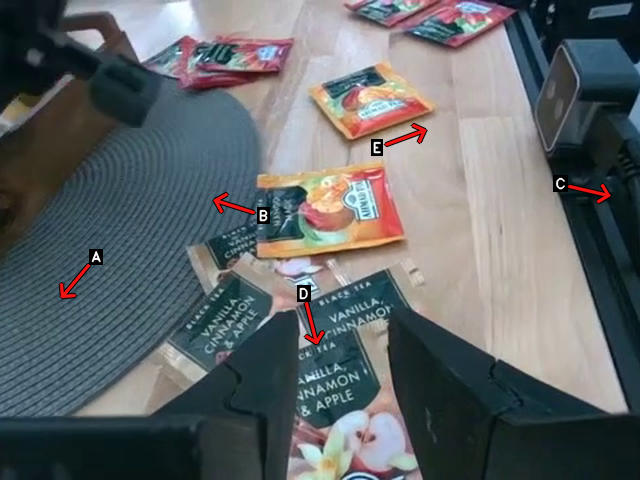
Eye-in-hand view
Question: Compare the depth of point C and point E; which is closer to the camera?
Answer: Point C.

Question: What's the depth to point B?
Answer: 26 cm.

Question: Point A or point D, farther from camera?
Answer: Point A.

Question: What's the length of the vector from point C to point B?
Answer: 21 cm.

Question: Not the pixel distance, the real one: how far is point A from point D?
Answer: 15 cm.

